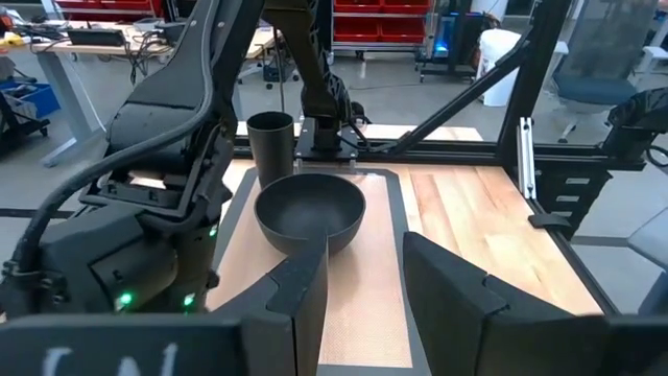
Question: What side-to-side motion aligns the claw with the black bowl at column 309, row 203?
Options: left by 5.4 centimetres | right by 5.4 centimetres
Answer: left by 5.4 centimetres

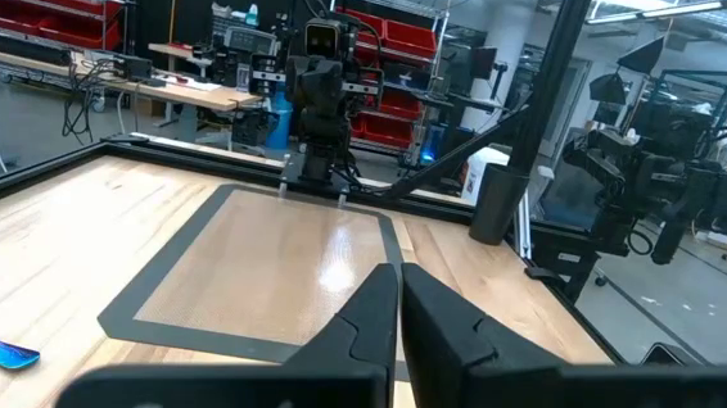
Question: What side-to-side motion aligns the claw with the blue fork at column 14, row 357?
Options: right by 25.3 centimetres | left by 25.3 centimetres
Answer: left by 25.3 centimetres

